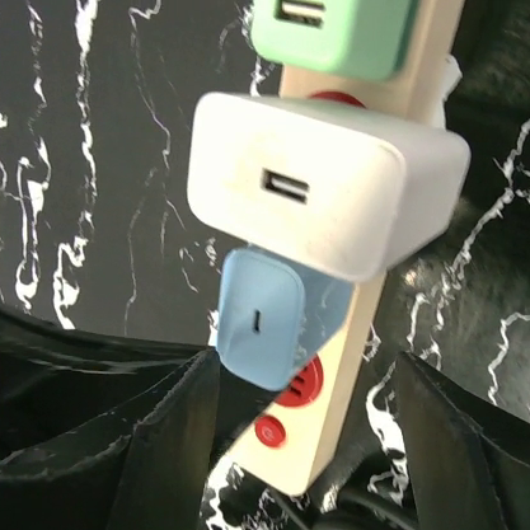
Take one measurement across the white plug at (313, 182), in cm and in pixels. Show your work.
Actual span ~ 7.2 cm
Edge pixels: (190, 149), (449, 220)
Apparent span = sqrt((449 - 190)**2 + (220 - 149)**2) = 269 px
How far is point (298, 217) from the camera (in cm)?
11.2
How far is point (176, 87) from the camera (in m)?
0.224
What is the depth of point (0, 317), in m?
0.144
